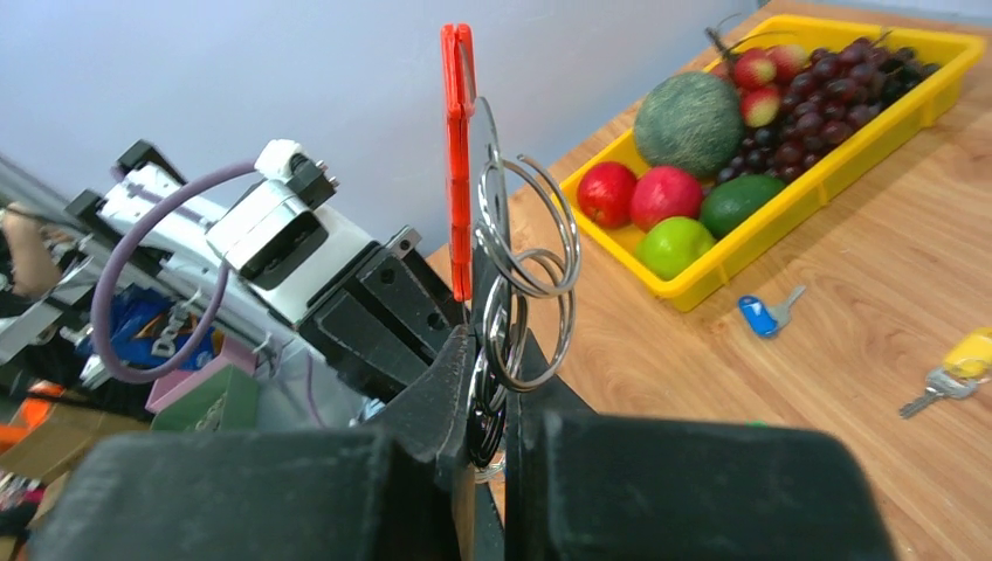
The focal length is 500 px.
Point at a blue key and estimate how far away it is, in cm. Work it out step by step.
Location: (763, 324)
Opposite edges: (744, 297), (772, 336)
Apparent size = √((772 − 744)² + (336 − 297)²) = 48 px
Actual size ≈ 4.5 cm
Distance from the camera = focal length × actual size / apparent size = 500 × 4.5 / 48 = 46.9 cm
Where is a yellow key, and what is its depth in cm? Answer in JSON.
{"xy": [962, 357], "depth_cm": 36.4}
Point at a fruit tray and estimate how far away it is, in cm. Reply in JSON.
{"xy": [949, 49], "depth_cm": 47.2}
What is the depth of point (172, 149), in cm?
67.8
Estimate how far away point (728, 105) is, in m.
0.53
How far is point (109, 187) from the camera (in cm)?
68.4
